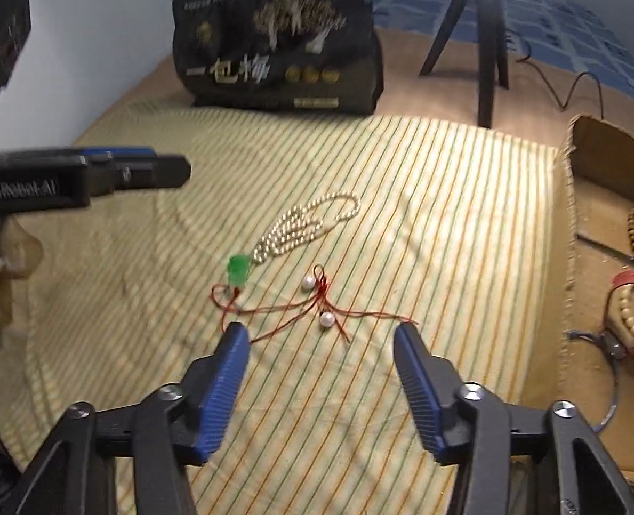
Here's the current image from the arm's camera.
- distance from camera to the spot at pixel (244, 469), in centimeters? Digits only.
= 15.5
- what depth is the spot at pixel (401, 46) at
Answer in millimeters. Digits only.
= 401
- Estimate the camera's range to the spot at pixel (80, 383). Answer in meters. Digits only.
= 0.195
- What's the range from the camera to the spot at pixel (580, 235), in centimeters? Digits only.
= 19.0
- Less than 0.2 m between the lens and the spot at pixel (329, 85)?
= no
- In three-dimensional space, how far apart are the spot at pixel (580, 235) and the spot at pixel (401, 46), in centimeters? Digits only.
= 37.2
